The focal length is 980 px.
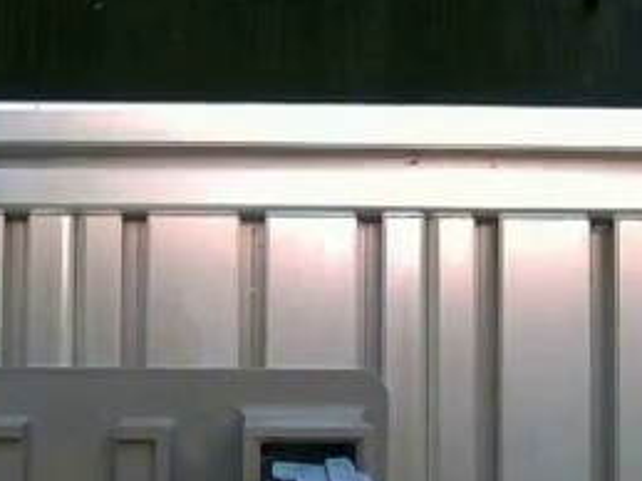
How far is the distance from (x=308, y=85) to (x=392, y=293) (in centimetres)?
85.7

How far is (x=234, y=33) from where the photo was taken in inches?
45.83

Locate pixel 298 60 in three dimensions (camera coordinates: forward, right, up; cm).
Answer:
(116.7, -2.7, 21.1)

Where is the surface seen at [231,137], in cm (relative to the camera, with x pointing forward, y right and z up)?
(33.3, -3.0, 3.4)

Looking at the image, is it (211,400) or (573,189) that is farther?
(573,189)

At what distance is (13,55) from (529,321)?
95.0 cm

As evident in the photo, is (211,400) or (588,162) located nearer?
(211,400)

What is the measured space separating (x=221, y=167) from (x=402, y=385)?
96 millimetres

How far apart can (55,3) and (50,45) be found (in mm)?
51

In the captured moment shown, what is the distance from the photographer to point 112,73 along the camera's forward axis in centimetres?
115.1

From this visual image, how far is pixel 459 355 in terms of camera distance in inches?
13.08

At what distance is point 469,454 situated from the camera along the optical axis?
0.329m

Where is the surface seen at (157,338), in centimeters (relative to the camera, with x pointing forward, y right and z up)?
(32.5, -5.5, -3.3)

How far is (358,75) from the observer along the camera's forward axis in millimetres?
1170

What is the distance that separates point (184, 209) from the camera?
330mm

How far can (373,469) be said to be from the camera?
318mm

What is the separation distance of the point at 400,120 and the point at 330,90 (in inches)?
33.12

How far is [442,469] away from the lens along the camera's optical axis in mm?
328

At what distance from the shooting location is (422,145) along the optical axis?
0.337 meters

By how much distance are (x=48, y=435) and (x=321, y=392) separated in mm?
89
